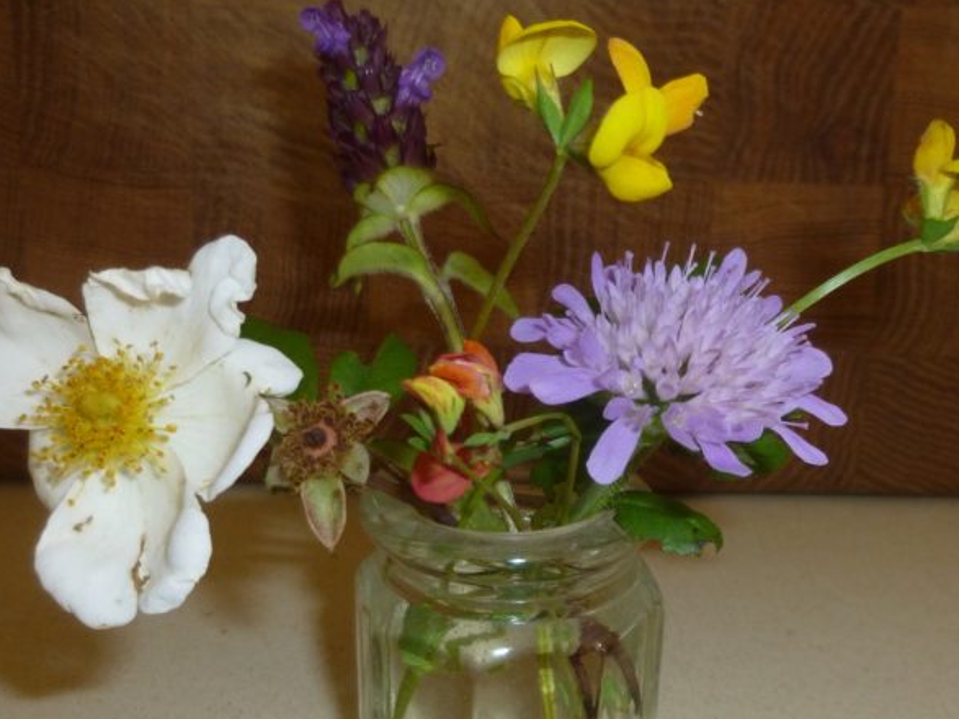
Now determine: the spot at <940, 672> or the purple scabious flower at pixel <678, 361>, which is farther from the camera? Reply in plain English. Between the spot at <940, 672> and the purple scabious flower at pixel <678, 361>, the greater distance from the camera belongs to the spot at <940, 672>.
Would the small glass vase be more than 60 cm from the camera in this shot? no
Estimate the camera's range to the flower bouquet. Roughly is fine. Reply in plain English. The z-distance from the camera to the flower bouquet is 27 cm.
